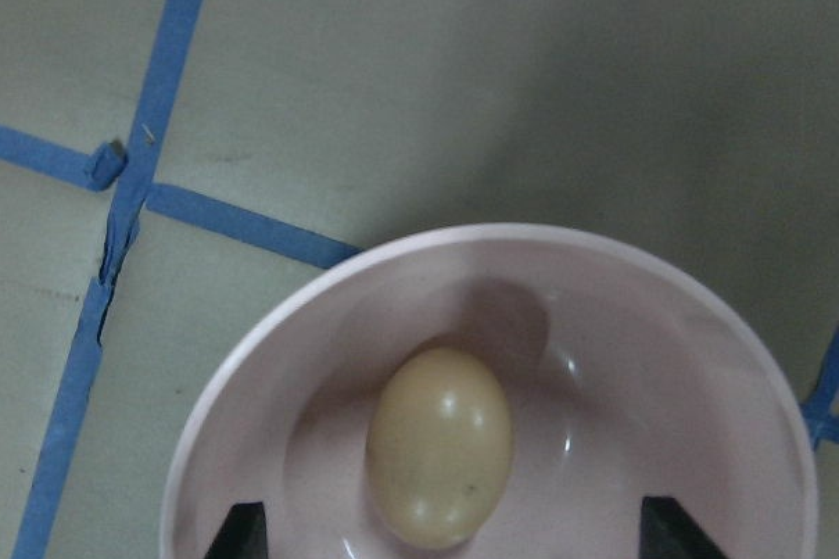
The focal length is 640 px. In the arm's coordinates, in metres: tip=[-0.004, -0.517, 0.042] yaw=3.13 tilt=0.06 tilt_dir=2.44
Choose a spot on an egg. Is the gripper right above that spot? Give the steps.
Egg: at (440, 445)
Where the gripper would land: (443, 499)
Gap right in the picture ≈ 0.000 m
Gap up in the picture ≈ 0.014 m
Picture right, in the arm's axes = (cos(yaw), sin(yaw)) = (cos(3.13), sin(3.13)) = (-1.000, 0.012)
Picture up, in the arm's axes = (-sin(yaw), cos(yaw)) = (-0.012, -1.000)
Move = gap right * picture right + gap up * picture up = 0.000 * (-1.000, 0.012) + 0.014 * (-0.012, -1.000) = (0.000, -0.014) m
New position = tip + move = (-0.004, -0.517) + (0.000, -0.014) = (-0.004, -0.531) m
Distance to move = sqrt(0.000^2 + (-0.014)^2) = 0.014 m
Lined up (within 0.02 m)? 0.014 < 0.02, so yes
